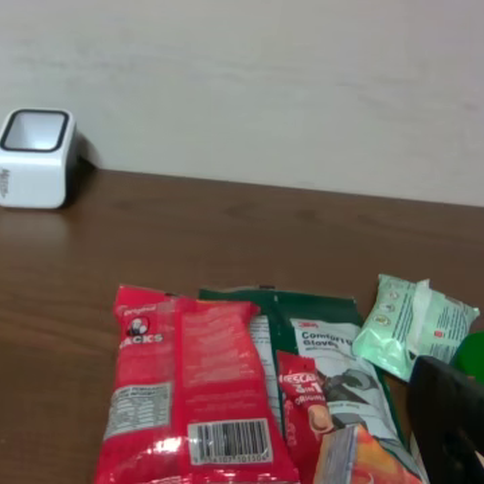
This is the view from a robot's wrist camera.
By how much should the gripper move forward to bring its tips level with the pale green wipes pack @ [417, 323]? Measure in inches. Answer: 8.2 in
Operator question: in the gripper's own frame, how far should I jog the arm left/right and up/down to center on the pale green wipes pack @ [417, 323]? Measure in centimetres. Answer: right by 18.1 cm, then down by 12.7 cm
